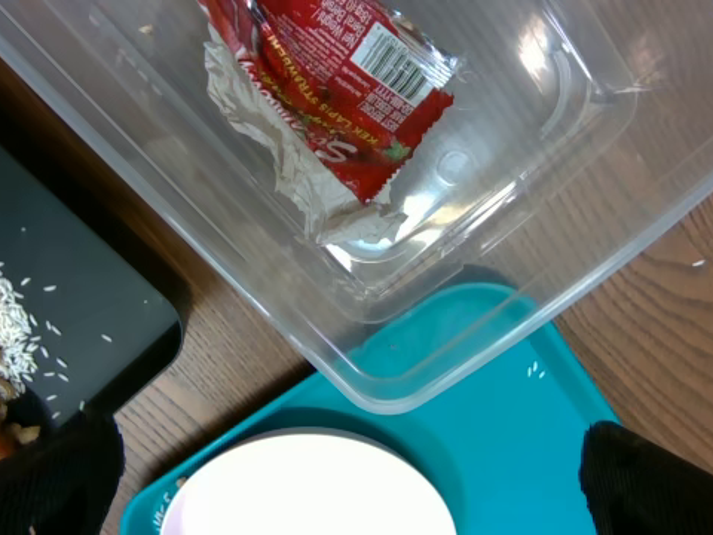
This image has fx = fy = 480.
farther from camera: the crumpled napkin near column 266, row 141 than the black tray near column 101, row 318? (yes/no)
no
Estimate the true distance between the black tray near column 101, row 318 and the surface at column 459, row 373. Measure in centimeters. A rough figure will do. Just the number.
21
Guess how far the red sauce packet near column 339, row 89 is from the lens. Measure in centimeters. A rough figure will do. Just the number.
18
Which one is closer to the lens, the surface at column 241, row 384 or the surface at column 459, row 373, in this image?
surface at column 459, row 373
